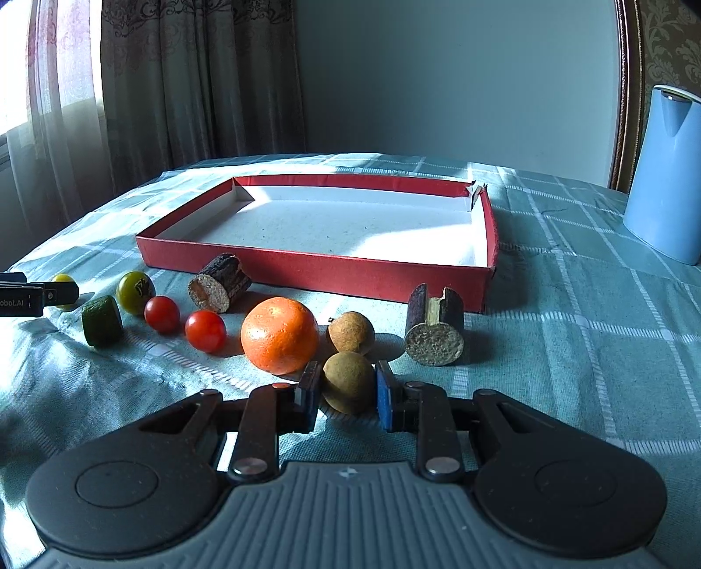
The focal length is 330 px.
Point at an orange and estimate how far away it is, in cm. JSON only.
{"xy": [278, 332], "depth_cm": 16.7}
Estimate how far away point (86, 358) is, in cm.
18.1
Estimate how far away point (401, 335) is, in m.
0.201
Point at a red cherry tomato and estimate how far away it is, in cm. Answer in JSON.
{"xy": [205, 331], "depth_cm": 18.5}
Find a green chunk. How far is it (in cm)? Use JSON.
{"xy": [100, 314], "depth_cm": 18.8}
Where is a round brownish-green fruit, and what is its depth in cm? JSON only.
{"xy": [349, 374], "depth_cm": 12.8}
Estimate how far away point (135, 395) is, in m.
0.158
